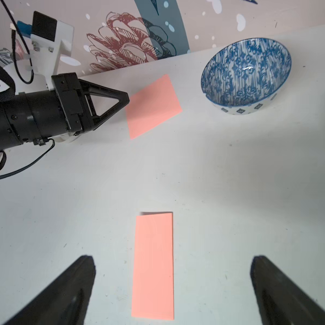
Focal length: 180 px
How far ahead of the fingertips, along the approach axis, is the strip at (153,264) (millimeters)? 105
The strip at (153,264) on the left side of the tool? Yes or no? yes
